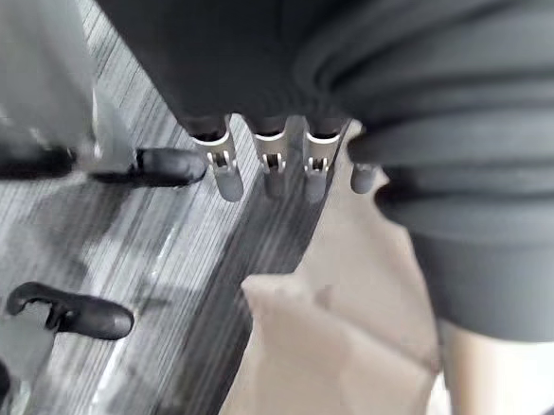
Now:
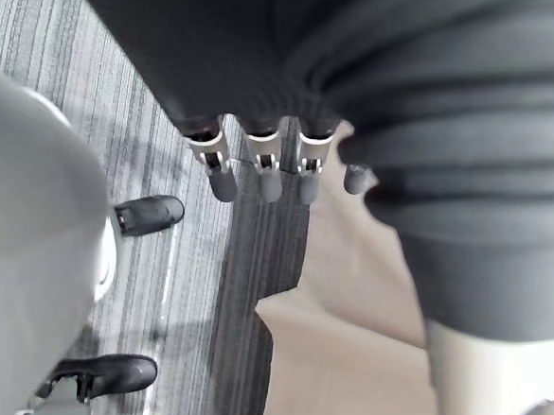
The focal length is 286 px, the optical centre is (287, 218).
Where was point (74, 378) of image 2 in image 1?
[48, 305]
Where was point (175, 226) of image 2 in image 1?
[192, 185]
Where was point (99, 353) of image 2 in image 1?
[82, 290]
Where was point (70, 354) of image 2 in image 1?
[53, 282]
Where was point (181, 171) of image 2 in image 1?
hidden
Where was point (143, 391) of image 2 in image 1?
[113, 343]
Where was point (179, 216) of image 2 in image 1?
[198, 176]
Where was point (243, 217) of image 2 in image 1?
[262, 196]
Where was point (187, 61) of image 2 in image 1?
on the gripper
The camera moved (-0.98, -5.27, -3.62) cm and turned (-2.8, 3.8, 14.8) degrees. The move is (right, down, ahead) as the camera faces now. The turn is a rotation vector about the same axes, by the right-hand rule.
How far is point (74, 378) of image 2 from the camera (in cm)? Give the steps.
Match in image 1: (48, 305)
Lens distortion: small
Corrected for the turn = (48, 305) rotated by (2.8, -3.8, -14.8) degrees = (50, 357)
Shift in x = 50 - 74 = -24 px
Pixels from centre = 50 - 287 = -237 px
Depth = (focal length · move right - pixels from centre · move ahead) / shift = (286 · (-0.98) - (-237) · (-3.62)) / (-24) = (-280.28 - 857.94) / (-24) = -1138.22 / (-24) = 47.4 cm
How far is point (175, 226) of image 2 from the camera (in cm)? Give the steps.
Match in image 1: (192, 185)
Lens distortion: small
Corrected for the turn = (192, 185) rotated by (2.8, -3.8, -14.8) degrees = (163, 199)
Shift in y = 199 - 226 = -27 px
Pixels from centre = 199 - 218 = -19 px
Depth = (focal length · move down - pixels from centre · move ahead) / shift = (286 · (-5.27) - (-19) · (-3.62)) / (-27) = (-1507.22 - 68.78) / (-27) = -1576 / (-27) = 58.4 cm
